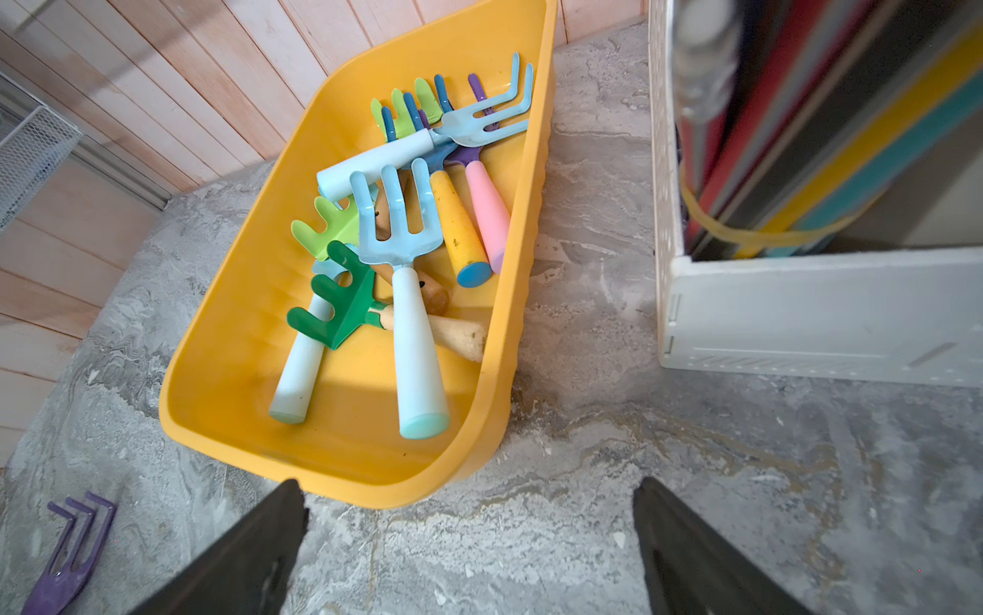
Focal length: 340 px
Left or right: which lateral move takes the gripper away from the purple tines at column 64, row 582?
right
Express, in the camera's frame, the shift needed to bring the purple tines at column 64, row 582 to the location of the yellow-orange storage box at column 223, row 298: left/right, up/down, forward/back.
right by 0.155 m, up by 0.226 m, back by 0.026 m
